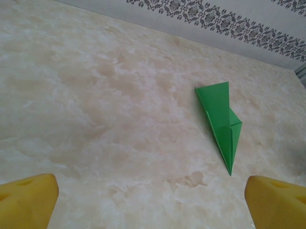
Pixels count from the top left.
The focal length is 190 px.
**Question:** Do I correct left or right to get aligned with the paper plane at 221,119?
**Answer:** right

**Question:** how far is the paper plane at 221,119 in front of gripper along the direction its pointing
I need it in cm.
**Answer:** 28.2

